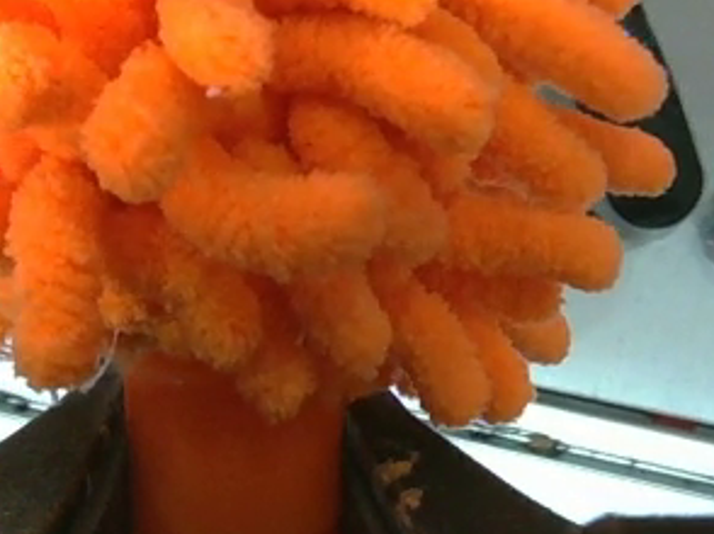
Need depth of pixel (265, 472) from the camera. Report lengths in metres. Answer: approx. 0.103 m
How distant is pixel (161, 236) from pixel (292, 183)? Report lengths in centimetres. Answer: approx. 1.3 cm
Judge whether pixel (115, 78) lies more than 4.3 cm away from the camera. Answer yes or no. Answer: yes
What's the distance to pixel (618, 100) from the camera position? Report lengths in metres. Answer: approx. 0.103 m
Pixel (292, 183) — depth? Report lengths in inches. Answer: approx. 3.4 in
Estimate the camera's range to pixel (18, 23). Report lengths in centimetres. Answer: approx. 7.9 cm
